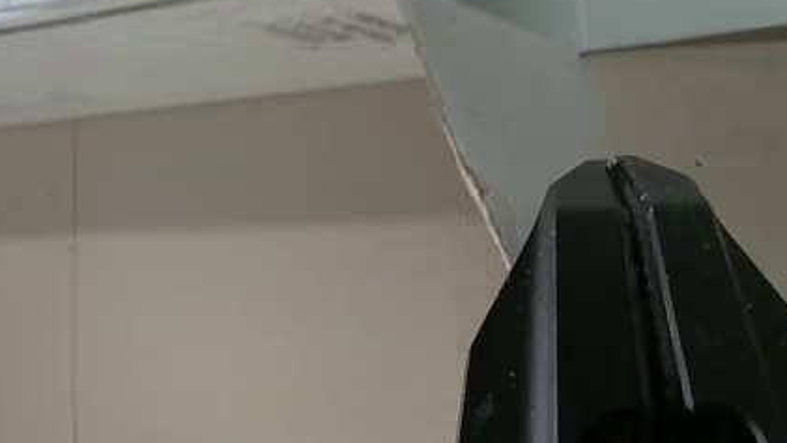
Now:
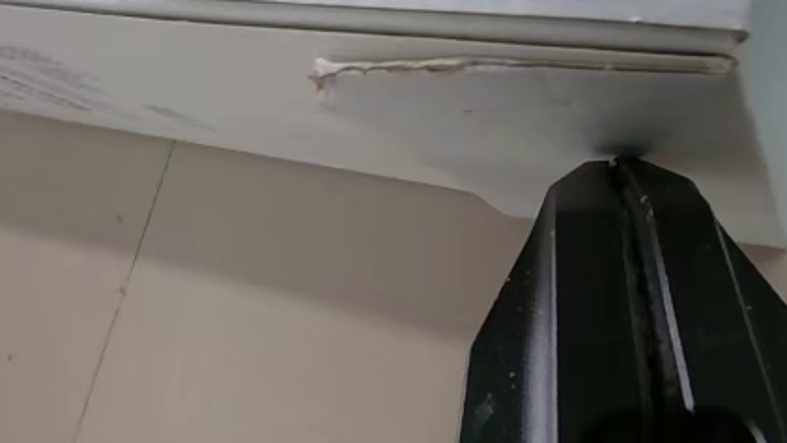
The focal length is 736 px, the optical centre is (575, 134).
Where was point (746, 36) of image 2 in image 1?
out of view
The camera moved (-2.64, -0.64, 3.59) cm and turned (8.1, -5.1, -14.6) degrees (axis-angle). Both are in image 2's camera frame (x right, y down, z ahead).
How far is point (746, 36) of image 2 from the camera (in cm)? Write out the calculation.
Same point in image 1: out of view, so can't triangulate
Depth by eye: about 6.3 cm
